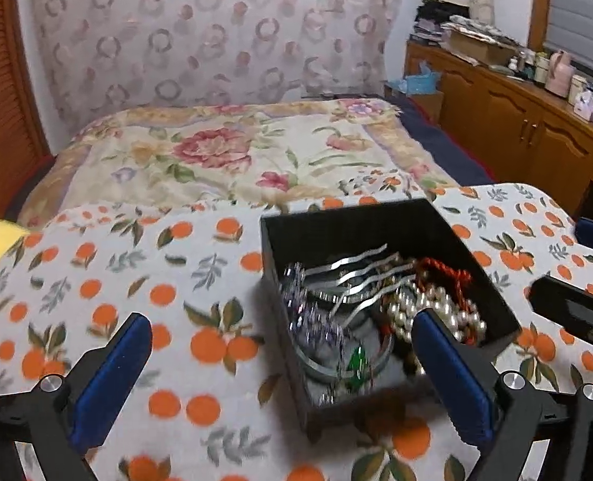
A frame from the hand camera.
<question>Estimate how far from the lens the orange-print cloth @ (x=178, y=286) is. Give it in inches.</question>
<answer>around 9.3 in</answer>
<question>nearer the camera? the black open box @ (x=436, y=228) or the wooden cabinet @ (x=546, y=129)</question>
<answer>the black open box</answer>
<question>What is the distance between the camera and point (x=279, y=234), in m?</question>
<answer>around 0.215 m</answer>
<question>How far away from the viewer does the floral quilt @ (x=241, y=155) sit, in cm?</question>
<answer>around 96.9 cm</answer>
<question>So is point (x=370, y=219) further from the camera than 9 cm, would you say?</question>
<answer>yes</answer>
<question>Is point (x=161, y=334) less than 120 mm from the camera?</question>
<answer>no</answer>
